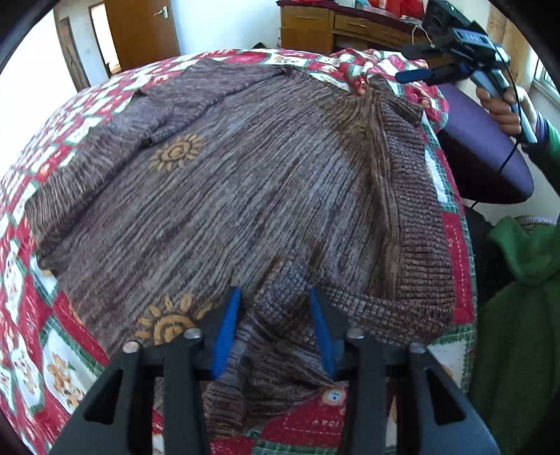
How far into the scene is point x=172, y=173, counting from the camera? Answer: Approximately 16.5 centimetres.
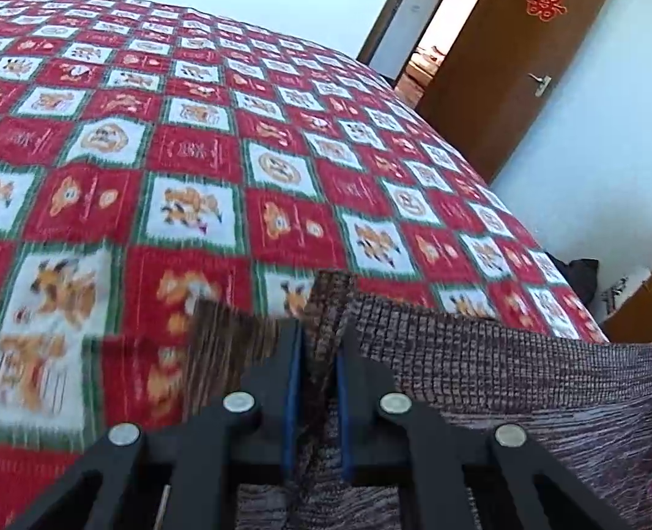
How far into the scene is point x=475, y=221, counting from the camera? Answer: Approximately 56.0 centimetres.
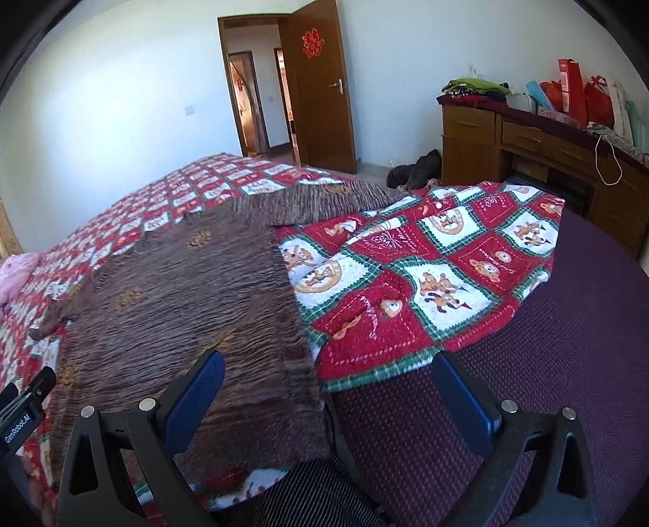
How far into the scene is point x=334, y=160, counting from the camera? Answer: Approximately 252.2 centimetres.
